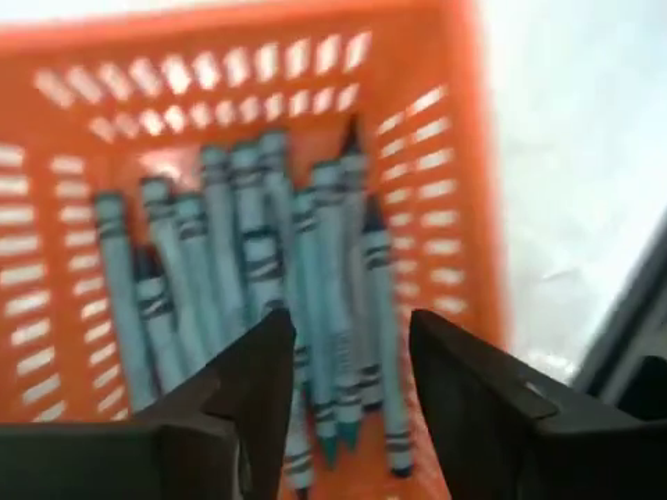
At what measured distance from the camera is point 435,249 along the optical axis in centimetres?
11.0

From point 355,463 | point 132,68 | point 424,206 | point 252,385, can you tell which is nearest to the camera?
point 252,385

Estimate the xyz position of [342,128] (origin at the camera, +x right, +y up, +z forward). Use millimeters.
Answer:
(2, 36, 133)

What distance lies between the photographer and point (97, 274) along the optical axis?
12.6 cm

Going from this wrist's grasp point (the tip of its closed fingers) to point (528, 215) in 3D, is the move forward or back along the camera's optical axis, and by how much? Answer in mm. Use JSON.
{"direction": "forward", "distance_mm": 31}

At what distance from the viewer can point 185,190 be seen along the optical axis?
0.427ft

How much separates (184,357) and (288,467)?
4.5 centimetres

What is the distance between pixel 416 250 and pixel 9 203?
3.84 inches

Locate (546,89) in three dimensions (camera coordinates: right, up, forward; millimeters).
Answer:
(64, 48, 139)

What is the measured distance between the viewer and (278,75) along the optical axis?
0.104 metres

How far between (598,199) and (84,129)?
0.151 metres

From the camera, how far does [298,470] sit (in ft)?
0.437

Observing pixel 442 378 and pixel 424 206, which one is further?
pixel 424 206

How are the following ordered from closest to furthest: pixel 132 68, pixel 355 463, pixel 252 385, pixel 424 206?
1. pixel 252 385
2. pixel 132 68
3. pixel 424 206
4. pixel 355 463

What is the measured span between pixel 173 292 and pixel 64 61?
0.215ft

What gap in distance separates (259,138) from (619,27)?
0.375 ft

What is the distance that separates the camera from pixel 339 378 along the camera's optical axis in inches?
5.05

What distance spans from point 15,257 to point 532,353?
0.146 meters

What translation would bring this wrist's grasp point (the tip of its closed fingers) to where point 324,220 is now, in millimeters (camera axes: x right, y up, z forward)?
(-7, 29, 16)

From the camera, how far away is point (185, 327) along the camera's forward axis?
12.8cm

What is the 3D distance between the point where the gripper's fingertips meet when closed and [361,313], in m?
0.021

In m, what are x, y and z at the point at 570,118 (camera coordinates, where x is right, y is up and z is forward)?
(0.072, 0.040, 0.141)

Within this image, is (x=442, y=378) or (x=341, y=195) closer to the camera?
(x=442, y=378)

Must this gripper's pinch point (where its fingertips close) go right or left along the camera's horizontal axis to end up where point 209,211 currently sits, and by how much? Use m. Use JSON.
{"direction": "left", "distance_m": 0.040}

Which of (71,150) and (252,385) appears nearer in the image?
(252,385)

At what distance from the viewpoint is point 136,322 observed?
128 millimetres

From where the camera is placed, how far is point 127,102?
0.341 ft
